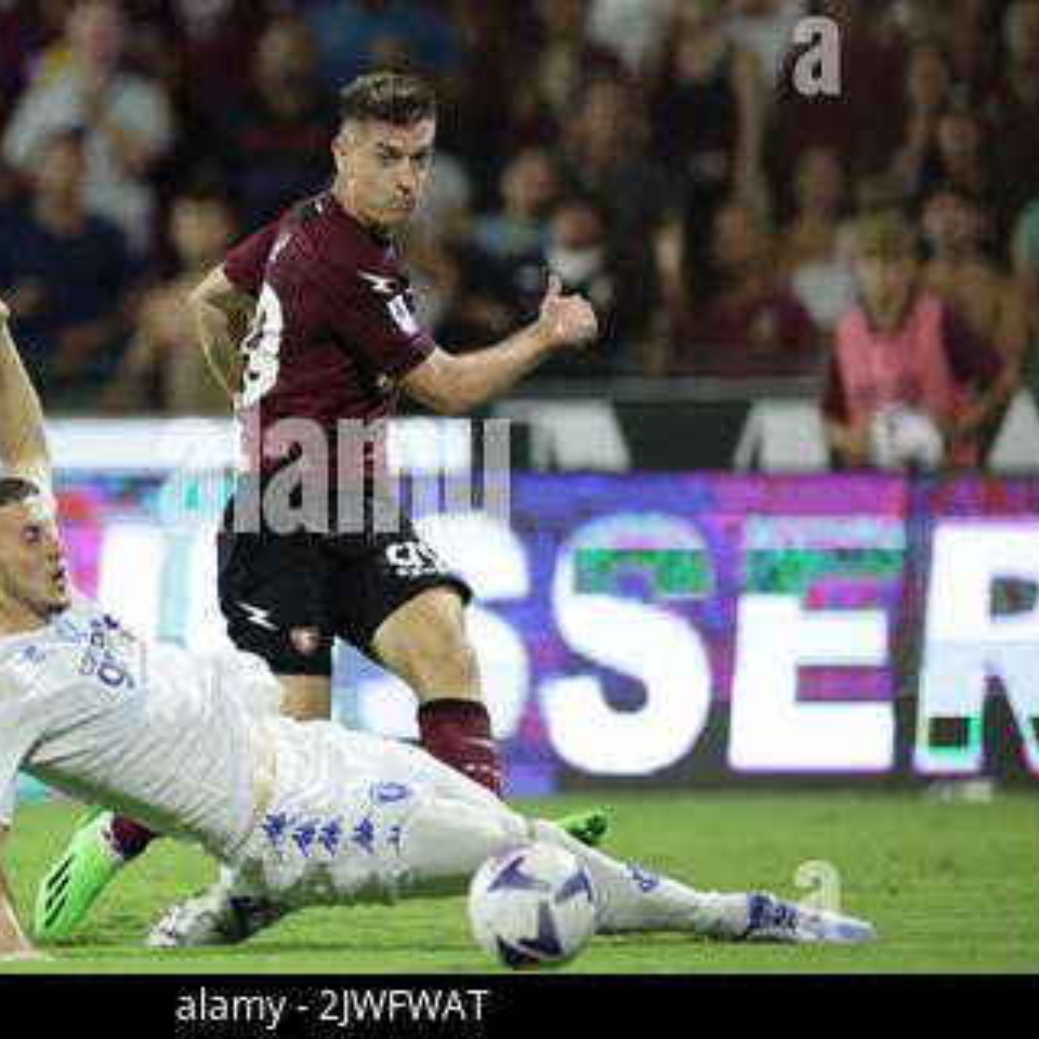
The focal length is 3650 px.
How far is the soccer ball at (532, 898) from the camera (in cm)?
860.9
